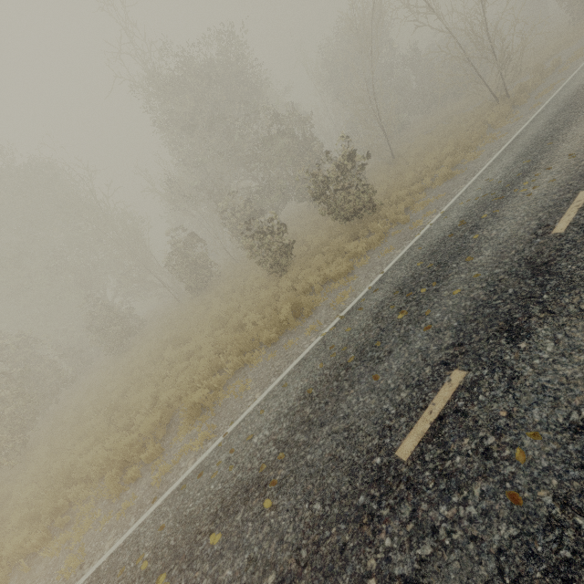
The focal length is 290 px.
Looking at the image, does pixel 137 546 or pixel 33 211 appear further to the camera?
pixel 33 211

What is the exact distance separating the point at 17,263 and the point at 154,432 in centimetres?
1950

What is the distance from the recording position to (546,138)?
912cm

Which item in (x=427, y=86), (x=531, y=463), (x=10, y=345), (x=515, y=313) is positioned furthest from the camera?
(x=427, y=86)

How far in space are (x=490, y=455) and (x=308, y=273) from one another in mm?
8279

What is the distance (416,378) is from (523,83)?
2058 cm

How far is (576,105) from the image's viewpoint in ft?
32.5

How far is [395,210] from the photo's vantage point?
11.7m

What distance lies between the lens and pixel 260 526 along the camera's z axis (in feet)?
13.1

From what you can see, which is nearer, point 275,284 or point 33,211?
point 275,284

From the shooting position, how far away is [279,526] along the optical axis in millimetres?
3828

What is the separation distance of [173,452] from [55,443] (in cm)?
917

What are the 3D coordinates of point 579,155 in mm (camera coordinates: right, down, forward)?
(6967, -3301, 7066)

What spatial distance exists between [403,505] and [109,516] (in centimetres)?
685

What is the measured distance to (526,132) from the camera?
10.6m

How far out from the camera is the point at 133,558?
16.1 feet

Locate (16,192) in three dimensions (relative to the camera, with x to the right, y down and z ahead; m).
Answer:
(-21.10, -7.59, 22.39)

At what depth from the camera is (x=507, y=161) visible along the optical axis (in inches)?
373

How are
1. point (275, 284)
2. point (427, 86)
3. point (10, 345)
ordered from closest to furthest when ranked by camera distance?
point (275, 284) < point (10, 345) < point (427, 86)

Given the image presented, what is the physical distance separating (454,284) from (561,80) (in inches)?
646

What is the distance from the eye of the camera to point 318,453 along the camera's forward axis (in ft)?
14.5

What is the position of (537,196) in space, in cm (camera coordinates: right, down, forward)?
(561, -218, 669)

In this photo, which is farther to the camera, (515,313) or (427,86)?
(427,86)
